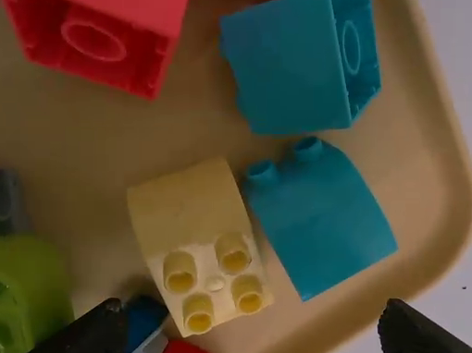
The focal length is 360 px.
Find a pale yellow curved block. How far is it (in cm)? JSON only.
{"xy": [189, 212], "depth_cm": 10.3}
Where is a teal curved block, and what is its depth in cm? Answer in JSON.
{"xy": [325, 218], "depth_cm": 10.2}
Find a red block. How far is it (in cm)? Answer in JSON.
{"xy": [99, 19], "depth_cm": 7.0}
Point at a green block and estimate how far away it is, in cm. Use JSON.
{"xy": [2, 307], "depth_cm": 8.5}
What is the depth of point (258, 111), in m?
0.10
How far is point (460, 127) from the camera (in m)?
0.12
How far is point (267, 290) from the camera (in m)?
0.12
